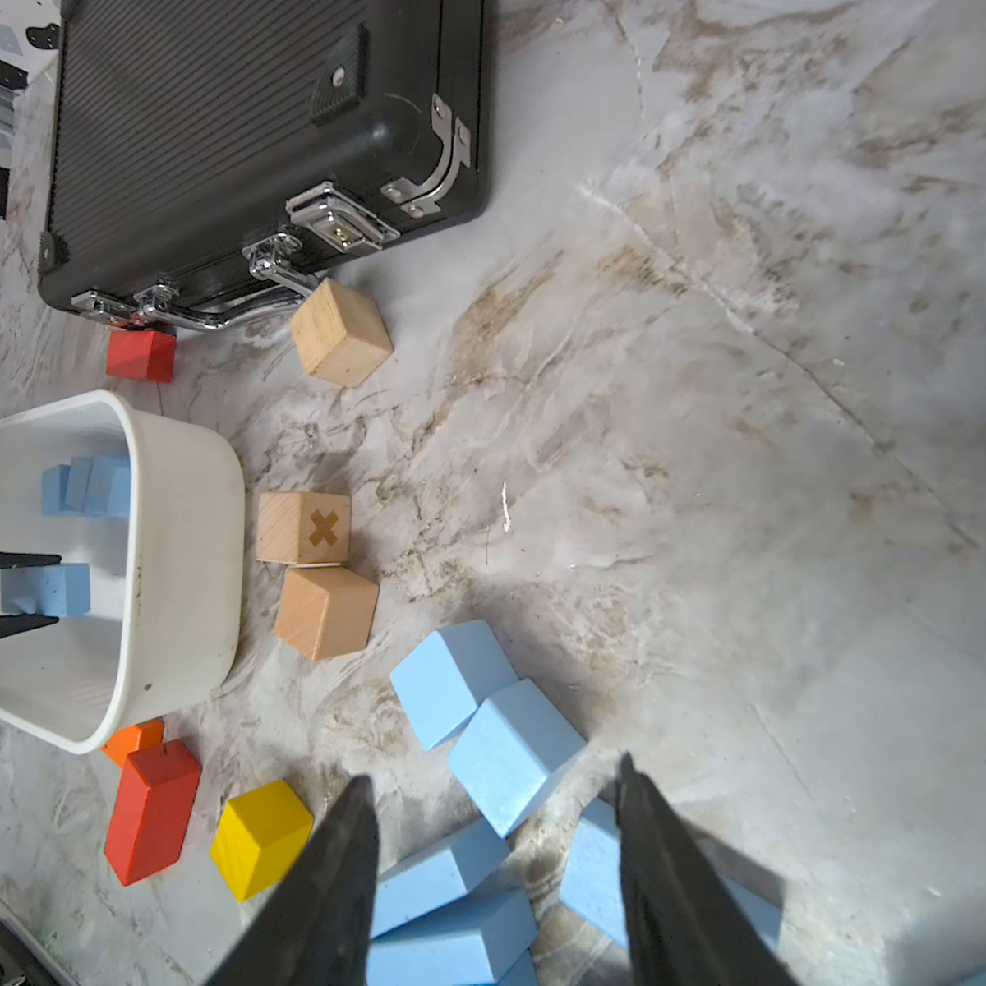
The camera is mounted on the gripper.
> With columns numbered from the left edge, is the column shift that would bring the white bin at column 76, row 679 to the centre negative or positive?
positive
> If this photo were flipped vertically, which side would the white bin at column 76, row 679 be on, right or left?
left
